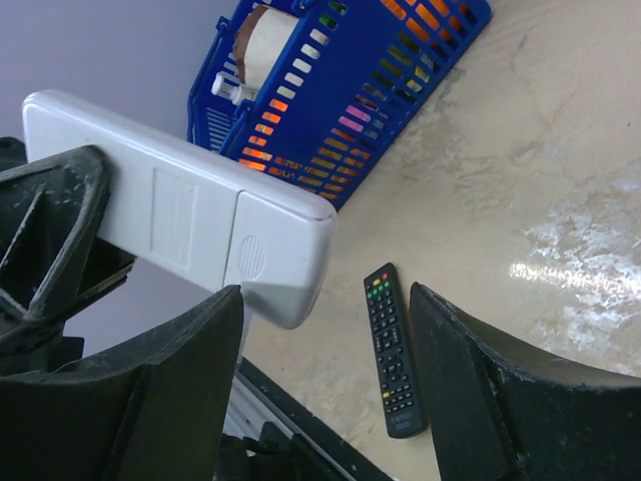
Operator question: is the remote control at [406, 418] to the gripper's left in this view? Reply YES or NO. NO.
